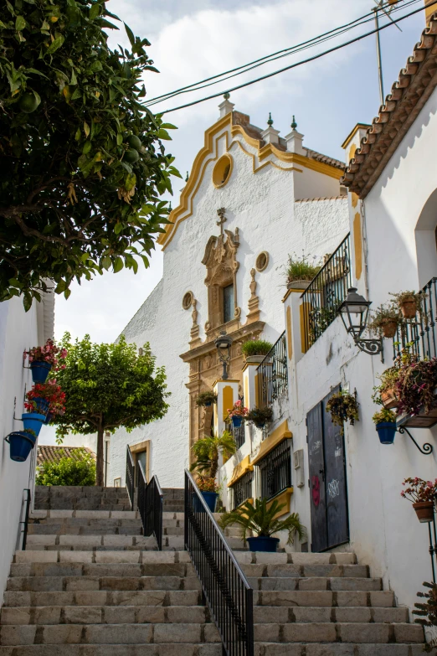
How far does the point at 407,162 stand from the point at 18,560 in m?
6.19

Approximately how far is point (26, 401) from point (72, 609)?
2.26 metres

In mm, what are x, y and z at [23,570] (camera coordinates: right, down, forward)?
(-2060, 2558, 8609)

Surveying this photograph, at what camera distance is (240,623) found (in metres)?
6.62

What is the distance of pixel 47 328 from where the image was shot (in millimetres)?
12750

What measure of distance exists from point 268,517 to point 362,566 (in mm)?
2217

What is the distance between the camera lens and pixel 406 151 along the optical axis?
896cm

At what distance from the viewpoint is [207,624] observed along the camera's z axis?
7375 mm

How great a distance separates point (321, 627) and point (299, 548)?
4.41 m

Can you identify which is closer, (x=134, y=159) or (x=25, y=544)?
(x=134, y=159)

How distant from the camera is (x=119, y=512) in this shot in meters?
13.2

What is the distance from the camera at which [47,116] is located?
14.0 feet

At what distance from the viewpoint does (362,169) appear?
31.8 feet

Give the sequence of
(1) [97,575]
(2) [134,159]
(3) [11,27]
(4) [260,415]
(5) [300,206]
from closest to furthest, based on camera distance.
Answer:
(3) [11,27], (2) [134,159], (1) [97,575], (4) [260,415], (5) [300,206]

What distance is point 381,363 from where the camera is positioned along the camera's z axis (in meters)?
9.05

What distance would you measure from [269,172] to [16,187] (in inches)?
808

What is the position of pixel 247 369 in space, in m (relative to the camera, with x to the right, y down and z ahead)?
(0.59, 0.83, 16.56)

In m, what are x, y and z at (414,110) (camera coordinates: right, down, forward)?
(2.08, -2.31, 8.66)

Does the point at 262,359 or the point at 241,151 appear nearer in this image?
the point at 262,359

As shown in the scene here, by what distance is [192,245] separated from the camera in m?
27.5

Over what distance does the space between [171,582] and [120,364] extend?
12.5 metres

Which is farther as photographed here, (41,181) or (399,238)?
(399,238)

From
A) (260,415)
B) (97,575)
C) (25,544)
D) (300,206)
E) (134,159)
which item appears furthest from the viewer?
(300,206)
